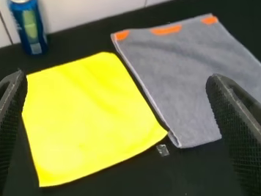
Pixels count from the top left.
How far away does the yellow towel seen at [86, 115] sit from the point where this was shot?
[A] 0.343 m
[B] 0.537 m
Answer: [B] 0.537 m
From the camera, how far is the grey towel seen at [203, 67]?
[A] 0.673 m
[B] 0.391 m
Answer: [A] 0.673 m
what's the gap in depth from pixel [102, 193] to pixel [189, 112]
[A] 0.127 m
[B] 0.073 m
Answer: [A] 0.127 m
What's the 3D distance the yellow towel seen at [86, 115] to the grey towel seen at [203, 67]?
[A] 0.637 m
[B] 0.346 m
Answer: [B] 0.346 m
Give the 3D distance separating pixel [189, 112] and pixel [209, 183].
[A] 0.265 m
[B] 0.163 m
[C] 0.431 m
Answer: [B] 0.163 m
